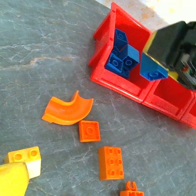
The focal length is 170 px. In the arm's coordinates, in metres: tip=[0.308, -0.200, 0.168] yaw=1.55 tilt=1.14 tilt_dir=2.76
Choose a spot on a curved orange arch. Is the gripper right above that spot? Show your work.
Curved orange arch: at (66, 110)
Going straight down, the gripper lands at: (30, 193)
Error right in the picture ≈ 0.022 m
Error up in the picture ≈ 0.114 m
Picture right, in the arm's axes = (cos(yaw), sin(yaw)) = (cos(1.55), sin(1.55)) = (0.021, 1.000)
Picture up, in the arm's axes = (-sin(yaw), cos(yaw)) = (-1.000, 0.021)
Move = error right × picture right + error up × picture up = 0.022 × (0.021, 1.000) + 0.114 × (-1.000, 0.021) = (-0.114, 0.024) m
Target = tip + move = (0.308, -0.200) + (-0.114, 0.024) = (0.194, -0.176) m
Distance to move = √((-0.114)² + 0.024²) = 0.116 m
Lined up (within 0.02 m)? 0.116 ≥ 0.02, so no
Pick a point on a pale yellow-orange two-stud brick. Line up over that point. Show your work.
Pale yellow-orange two-stud brick: at (25, 157)
Going straight down, the gripper lands at: (30, 193)
Error right in the picture ≈ -0.021 m
Error up in the picture ≈ 0.032 m
Picture right, in the arm's axes = (cos(yaw), sin(yaw)) = (cos(1.55), sin(1.55)) = (0.021, 1.000)
Picture up, in the arm's axes = (-sin(yaw), cos(yaw)) = (-1.000, 0.021)
Move = error right × picture right + error up × picture up = -0.021 × (0.021, 1.000) + 0.032 × (-1.000, 0.021) = (-0.032, -0.020) m
Target = tip + move = (0.308, -0.200) + (-0.032, -0.020) = (0.276, -0.220) m
Distance to move = √((-0.032)² + (-0.020)²) = 0.038 m
Lined up before moving (within 0.02 m)? 0.038 ≥ 0.02, so no
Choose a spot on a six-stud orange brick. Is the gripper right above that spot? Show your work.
Six-stud orange brick: at (110, 162)
Going straight down, the gripper lands at: (30, 193)
Error right in the picture ≈ 0.099 m
Error up in the picture ≈ 0.046 m
Picture right, in the arm's axes = (cos(yaw), sin(yaw)) = (cos(1.55), sin(1.55)) = (0.021, 1.000)
Picture up, in the arm's axes = (-sin(yaw), cos(yaw)) = (-1.000, 0.021)
Move = error right × picture right + error up × picture up = 0.099 × (0.021, 1.000) + 0.046 × (-1.000, 0.021) = (-0.044, 0.100) m
Target = tip + move = (0.308, -0.200) + (-0.044, 0.100) = (0.264, -0.100) m
Distance to move = √((-0.044)² + 0.100²) = 0.109 m
Lined up (within 0.02 m)? 0.109 ≥ 0.02, so no
